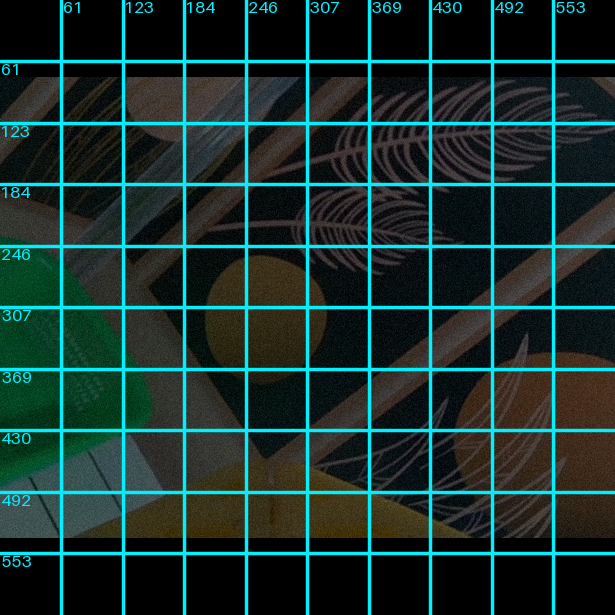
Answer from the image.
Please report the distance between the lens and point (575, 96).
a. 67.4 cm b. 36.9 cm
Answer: a
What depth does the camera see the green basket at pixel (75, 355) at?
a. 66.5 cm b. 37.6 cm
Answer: a
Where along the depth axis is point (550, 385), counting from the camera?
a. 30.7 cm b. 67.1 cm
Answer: b
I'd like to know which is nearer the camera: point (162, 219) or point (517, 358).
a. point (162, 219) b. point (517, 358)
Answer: b
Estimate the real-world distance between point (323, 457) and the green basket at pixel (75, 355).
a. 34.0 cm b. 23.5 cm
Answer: a
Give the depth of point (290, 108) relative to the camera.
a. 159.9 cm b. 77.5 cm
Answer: b
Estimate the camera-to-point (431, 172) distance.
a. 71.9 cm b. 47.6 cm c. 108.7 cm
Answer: a
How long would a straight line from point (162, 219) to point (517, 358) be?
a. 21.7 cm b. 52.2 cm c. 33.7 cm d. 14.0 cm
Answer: b
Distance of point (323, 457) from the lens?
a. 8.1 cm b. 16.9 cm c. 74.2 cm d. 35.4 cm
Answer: c
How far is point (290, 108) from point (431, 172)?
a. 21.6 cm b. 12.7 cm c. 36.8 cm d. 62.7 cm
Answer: a
